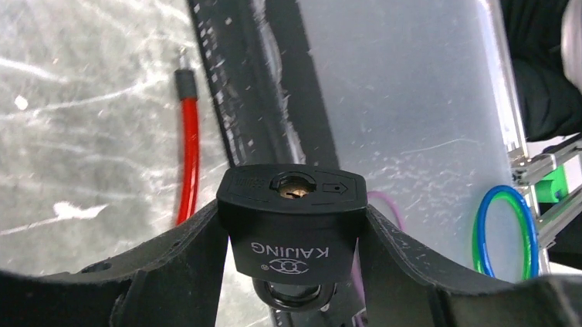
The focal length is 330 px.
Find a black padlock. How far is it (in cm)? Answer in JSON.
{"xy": [291, 207], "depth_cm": 11.8}
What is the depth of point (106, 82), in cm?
25.8
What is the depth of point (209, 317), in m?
0.109
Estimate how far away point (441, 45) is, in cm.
50.4
